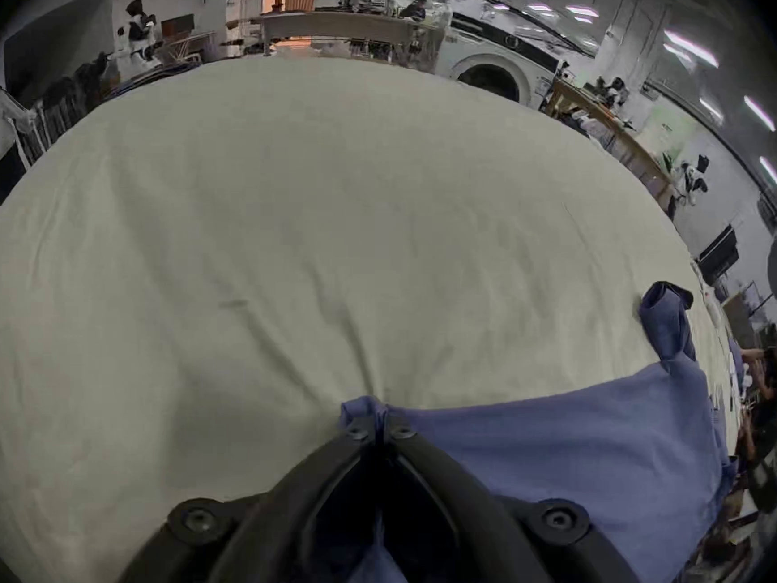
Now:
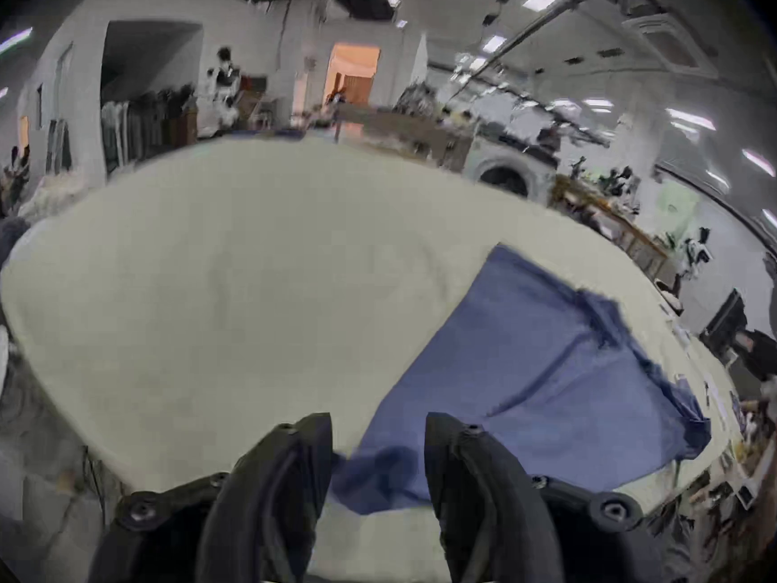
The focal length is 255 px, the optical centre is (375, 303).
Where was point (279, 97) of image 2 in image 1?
[210, 33]
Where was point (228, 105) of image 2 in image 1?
[148, 56]
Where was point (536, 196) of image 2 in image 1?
[529, 101]
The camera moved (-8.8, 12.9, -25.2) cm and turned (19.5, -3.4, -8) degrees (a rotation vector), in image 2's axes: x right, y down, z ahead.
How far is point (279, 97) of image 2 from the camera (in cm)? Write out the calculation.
Match in image 1: (210, 33)
Lens distortion: too large to triangulate
Depth ≈ 421.9 cm
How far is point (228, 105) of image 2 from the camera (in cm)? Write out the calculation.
Match in image 1: (148, 56)
Lens distortion: too large to triangulate
Depth ≈ 238.9 cm
